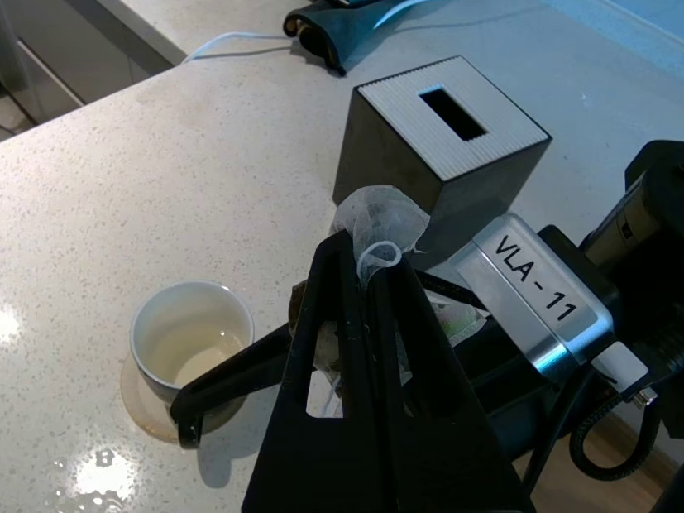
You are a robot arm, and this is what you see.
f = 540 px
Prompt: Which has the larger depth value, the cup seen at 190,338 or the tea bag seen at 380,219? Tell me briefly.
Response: Looks like the cup.

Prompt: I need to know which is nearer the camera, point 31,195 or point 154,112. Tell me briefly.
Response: It looks like point 31,195 is nearer.

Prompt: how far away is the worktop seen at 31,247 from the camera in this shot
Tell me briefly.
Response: Roughly 511 millimetres.

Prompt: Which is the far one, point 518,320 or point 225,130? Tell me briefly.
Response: Point 225,130 is further.

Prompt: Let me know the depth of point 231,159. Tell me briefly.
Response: Close to 619 millimetres.

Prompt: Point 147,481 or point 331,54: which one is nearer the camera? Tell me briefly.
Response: Point 147,481 is closer.

